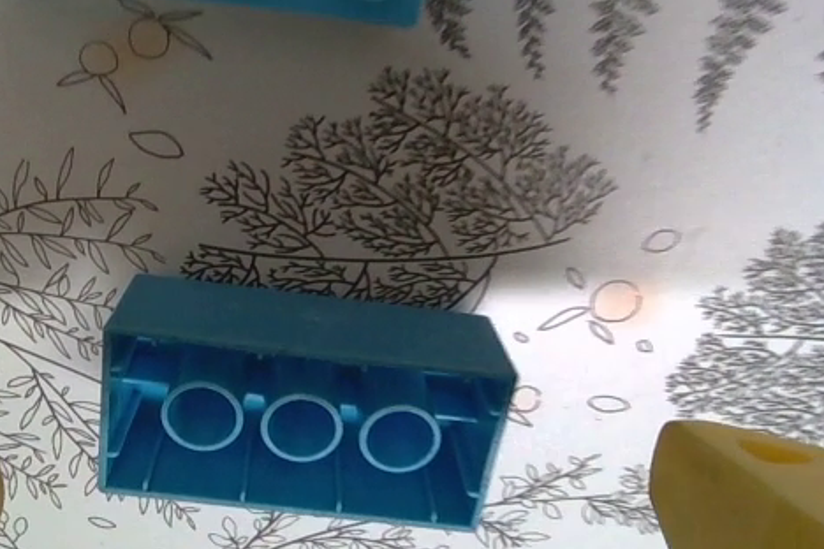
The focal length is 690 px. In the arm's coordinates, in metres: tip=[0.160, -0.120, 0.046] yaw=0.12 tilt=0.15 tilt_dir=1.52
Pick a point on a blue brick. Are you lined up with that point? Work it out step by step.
Blue brick: pixel (307, 398)
Where the gripper would land: (322, 392)
Offset right in the image ≈ -0.002 m
Offset up in the image ≈ -0.001 m
Image right, in the arm's axes = (cos(yaw), sin(yaw)) = (cos(0.12), sin(0.12)) = (0.993, 0.120)
Image up, in the arm's axes = (-sin(yaw), cos(yaw)) = (-0.120, 0.993)
Move = offset right × image right + offset up × image up = -0.002 × (0.993, 0.120) + (-0.001) × (-0.120, 0.993) = (-0.002, -0.001) m
Goal = tip + move = (0.160, -0.120) + (-0.002, -0.001) = (0.158, -0.121) m
Distance to move = √((-0.002)² + (-0.001)²) = 0.002 m
Lined up (within 0.02 m)? 0.002 < 0.02, so yes
